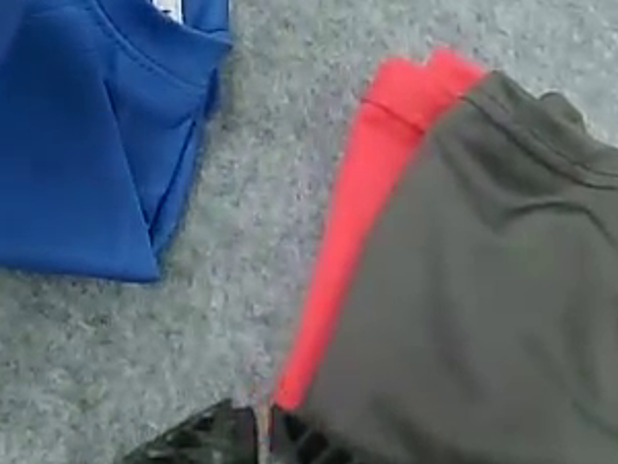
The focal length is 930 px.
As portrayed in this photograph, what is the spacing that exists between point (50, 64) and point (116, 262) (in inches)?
2.69

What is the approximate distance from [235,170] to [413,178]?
70 millimetres

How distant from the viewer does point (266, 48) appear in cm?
39.0

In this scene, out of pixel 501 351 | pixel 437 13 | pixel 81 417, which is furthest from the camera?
pixel 437 13

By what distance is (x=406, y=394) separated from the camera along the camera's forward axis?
1.098 ft

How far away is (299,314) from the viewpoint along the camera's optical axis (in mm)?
357

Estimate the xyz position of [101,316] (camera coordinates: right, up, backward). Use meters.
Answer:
(-0.072, -0.029, -0.323)

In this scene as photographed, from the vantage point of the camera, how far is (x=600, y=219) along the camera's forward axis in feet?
1.271

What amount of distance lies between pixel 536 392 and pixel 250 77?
167mm

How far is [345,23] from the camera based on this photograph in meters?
0.414

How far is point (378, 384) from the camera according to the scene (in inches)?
13.13

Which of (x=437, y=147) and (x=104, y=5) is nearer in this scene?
(x=104, y=5)

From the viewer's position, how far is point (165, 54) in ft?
1.124

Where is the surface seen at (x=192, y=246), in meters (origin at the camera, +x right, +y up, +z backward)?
(-0.043, -0.005, -0.346)

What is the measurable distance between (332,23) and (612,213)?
0.143 m

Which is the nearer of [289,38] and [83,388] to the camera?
[83,388]

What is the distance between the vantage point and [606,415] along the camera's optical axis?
35.4cm

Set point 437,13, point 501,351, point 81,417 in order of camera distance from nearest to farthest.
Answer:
point 81,417
point 501,351
point 437,13

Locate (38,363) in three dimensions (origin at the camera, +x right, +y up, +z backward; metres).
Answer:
(-0.090, -0.044, -0.310)

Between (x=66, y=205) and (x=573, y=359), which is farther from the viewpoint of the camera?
(x=573, y=359)

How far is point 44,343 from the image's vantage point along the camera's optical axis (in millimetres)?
313

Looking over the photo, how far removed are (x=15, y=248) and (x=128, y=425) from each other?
0.230ft
